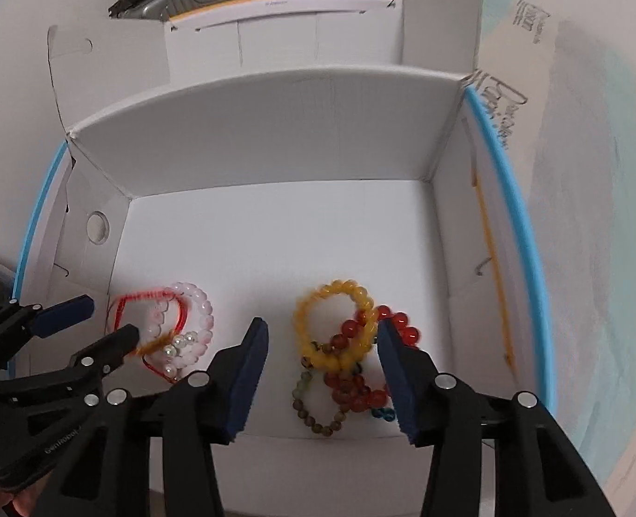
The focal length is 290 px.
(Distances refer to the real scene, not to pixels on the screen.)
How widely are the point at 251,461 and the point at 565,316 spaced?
284 millimetres

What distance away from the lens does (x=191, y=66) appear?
0.32 metres

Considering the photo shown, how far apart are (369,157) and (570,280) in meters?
0.23

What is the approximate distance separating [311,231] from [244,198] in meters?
0.07

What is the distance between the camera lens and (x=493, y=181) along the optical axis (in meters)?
0.13

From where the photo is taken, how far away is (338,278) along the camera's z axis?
0.22 metres

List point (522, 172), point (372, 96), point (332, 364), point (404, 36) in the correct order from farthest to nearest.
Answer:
1. point (404, 36)
2. point (522, 172)
3. point (332, 364)
4. point (372, 96)

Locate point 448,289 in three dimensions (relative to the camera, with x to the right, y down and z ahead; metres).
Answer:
(0.104, 0.025, 0.211)

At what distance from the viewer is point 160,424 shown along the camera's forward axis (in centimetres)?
6.1

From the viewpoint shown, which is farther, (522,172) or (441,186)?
(522,172)

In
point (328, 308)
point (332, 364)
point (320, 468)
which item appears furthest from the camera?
point (328, 308)

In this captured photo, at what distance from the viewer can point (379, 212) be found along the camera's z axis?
0.792ft

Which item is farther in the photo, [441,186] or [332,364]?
[441,186]

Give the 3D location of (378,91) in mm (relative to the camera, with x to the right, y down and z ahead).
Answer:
(39, -109, 162)

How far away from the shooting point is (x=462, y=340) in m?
0.18

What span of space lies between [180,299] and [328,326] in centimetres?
12.5

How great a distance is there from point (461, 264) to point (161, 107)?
245 mm

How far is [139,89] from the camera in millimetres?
261

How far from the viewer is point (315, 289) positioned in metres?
0.22

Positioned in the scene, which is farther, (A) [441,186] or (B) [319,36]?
(B) [319,36]

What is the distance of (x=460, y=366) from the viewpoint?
0.587 feet

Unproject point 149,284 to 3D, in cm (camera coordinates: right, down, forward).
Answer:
(-16.0, 2.4, 23.8)

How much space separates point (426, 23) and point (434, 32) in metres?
0.04
